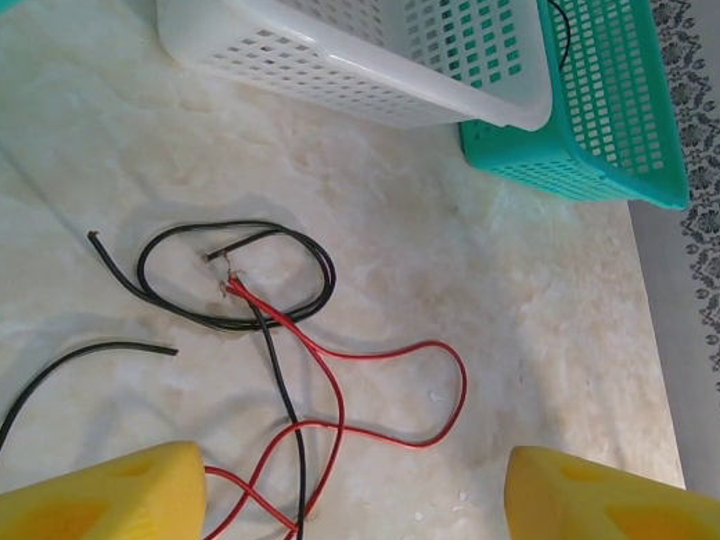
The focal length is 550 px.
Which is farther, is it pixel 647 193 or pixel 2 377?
pixel 647 193

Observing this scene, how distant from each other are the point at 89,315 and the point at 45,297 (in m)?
0.020

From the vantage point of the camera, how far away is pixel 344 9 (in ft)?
1.282

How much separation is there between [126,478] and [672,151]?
601 millimetres

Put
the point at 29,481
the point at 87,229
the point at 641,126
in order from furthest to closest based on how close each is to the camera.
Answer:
the point at 641,126 > the point at 87,229 > the point at 29,481

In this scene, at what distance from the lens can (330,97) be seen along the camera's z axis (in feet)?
1.093

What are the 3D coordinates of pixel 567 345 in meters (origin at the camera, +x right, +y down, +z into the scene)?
(0.199, 0.073, 0.525)

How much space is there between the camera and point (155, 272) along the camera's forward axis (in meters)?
0.265

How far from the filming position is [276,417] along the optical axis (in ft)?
0.964

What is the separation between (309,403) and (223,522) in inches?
3.15

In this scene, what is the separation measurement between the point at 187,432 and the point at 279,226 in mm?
123

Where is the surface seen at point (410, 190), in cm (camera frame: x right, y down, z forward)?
(3.8, -6.0, 41.2)

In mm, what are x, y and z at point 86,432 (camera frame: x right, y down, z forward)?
(-117, 70, 229)

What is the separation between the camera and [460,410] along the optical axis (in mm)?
399

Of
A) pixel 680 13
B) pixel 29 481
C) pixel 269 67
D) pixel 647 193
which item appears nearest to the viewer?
pixel 29 481

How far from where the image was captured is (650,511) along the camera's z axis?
0.235 feet

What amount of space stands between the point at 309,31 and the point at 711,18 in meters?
0.726

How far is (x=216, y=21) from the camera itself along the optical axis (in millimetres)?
237

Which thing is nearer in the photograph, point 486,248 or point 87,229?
point 87,229

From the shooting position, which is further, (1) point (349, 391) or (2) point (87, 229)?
(1) point (349, 391)

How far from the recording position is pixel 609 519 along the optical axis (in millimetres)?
68

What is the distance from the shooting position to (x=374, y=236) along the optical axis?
375mm

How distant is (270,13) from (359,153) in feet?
0.585
